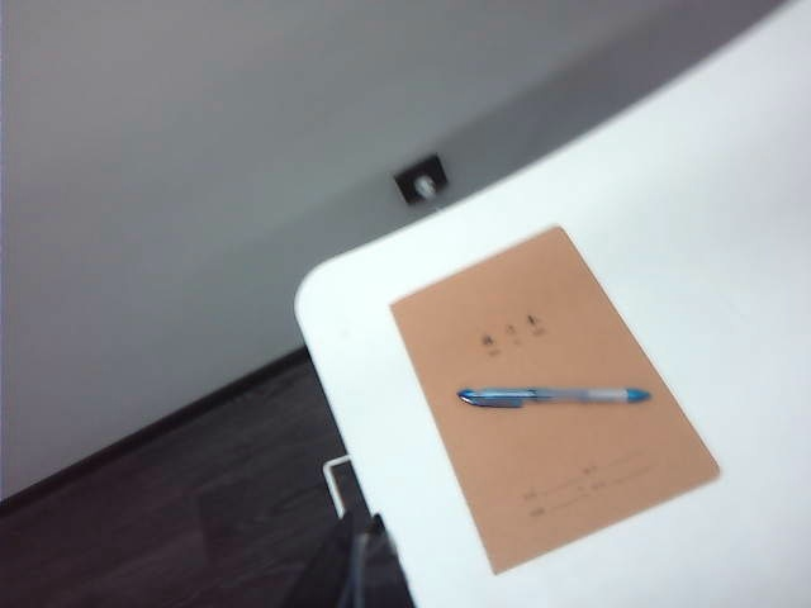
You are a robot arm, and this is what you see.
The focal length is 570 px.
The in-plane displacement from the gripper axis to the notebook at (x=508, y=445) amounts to 8.0 centimetres to the right and 23.9 centimetres down.
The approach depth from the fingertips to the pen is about 30.4 centimetres.
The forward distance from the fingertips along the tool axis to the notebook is 28.2 centimetres.
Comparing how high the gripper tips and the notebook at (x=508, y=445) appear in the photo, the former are lower.
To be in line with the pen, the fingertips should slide 11.7 centimetres to the right.
